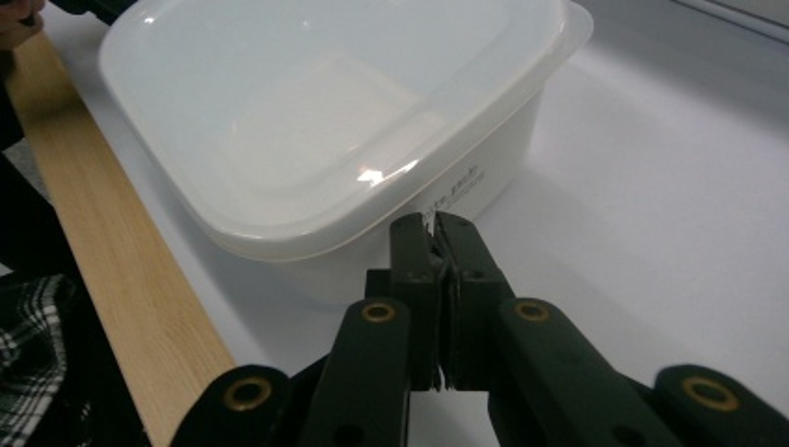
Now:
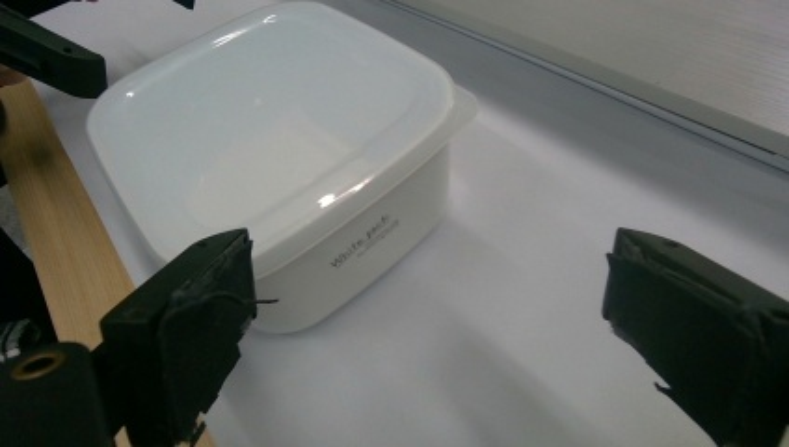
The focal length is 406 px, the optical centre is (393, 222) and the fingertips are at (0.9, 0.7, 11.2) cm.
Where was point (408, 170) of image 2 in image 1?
[494, 123]
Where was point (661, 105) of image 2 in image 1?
out of view
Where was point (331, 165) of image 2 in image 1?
[391, 121]
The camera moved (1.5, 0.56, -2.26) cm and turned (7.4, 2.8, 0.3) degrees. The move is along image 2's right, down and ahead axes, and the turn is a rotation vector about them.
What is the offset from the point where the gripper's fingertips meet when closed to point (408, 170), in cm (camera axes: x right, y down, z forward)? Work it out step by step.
In image 1: (494, 123)
Lens distortion: small
Corrected for the turn = (494, 123) rotated by (-7.4, -2.8, -0.3) degrees = (471, 177)
Parallax in x = 471 - 408 = 63 px
Pixels from centre = 471 - 393 = 78 px
Depth = (focal length × move right - pixels from centre × move ahead) / parallax = (406 × 1.5 - 78 × (-2.26)) / 63 = (609 - (-176.28)) / 63 = 785.28 / 63 = 12.5 cm
Right of the camera = (x - centre x) × depth / focal length = (408 - 393) × 12.5 / 406 = 0.5 cm
Down from the camera = (y - centre y) × depth / focal length = (170 - 222) × 12.5 / 406 = -1.6 cm
Offset = (right, down, depth) - fingertips = (0.5, -1.6, 12.5) - (0.9, 0.7, 11.2) = (-0.4, -2.3, 1.3) cm
If I closed now, would that point be between the fingertips? no
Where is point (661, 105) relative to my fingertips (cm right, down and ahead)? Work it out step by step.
In image 1: out of view, so can't triangulate
Depth by eye ≈ 19.4 cm
Right of the camera = (x - centre x) × depth / focal length = (661 - 393) × 19.4 / 406 = 12.8 cm
Down from the camera = (y - centre y) × depth / focal length = (105 - 222) × 19.4 / 406 = -5.6 cm
Offset = (right, down, depth) - fingertips = (12.8, -5.6, 19.4) - (0.9, 0.7, 11.2) = (11.9, -6.3, 8.2) cm
If I closed now, would that point be between the fingertips? no
